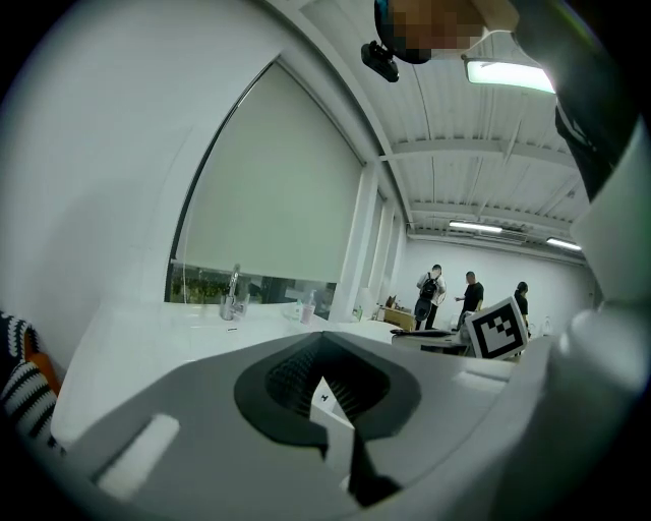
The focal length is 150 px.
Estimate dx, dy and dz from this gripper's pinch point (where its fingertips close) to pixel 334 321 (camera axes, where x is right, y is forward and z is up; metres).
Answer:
(0.142, 1.630, -0.712)

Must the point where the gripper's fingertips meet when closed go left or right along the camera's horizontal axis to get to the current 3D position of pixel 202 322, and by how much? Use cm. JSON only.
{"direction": "left", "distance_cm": 47.9}

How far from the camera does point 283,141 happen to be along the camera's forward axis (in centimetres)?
89.6

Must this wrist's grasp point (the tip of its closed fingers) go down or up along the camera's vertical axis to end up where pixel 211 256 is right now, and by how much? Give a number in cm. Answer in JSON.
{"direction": "up", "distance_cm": 5.3}

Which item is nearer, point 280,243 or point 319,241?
point 280,243

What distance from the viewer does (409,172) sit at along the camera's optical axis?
2.18 metres

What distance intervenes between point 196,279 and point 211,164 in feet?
2.12

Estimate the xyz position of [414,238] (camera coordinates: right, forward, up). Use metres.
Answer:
(2.685, 4.016, 0.529)

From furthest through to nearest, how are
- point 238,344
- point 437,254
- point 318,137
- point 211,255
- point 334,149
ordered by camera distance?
point 437,254 → point 334,149 → point 318,137 → point 211,255 → point 238,344

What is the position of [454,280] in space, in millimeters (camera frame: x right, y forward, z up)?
(3538, 3317, -628)

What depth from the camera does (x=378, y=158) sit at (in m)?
1.81

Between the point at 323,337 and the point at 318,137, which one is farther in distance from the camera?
the point at 318,137

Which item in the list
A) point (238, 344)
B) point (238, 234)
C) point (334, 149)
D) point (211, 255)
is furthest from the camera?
point (334, 149)

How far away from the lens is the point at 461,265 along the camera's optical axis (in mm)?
3262

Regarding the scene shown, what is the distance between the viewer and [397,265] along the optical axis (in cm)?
335.6

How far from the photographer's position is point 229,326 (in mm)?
550

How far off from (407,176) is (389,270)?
1921mm

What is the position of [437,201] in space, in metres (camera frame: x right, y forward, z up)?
(2.489, 2.715, 1.177)

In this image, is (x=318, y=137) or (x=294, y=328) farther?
(x=318, y=137)

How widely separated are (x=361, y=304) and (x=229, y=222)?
2383 millimetres

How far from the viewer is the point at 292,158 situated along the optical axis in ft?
3.24

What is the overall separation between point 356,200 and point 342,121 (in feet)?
3.03

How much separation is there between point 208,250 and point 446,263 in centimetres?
485.8

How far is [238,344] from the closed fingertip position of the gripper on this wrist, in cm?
61.5

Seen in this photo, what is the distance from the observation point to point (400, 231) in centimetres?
322.7

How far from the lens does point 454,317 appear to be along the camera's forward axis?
3.09m
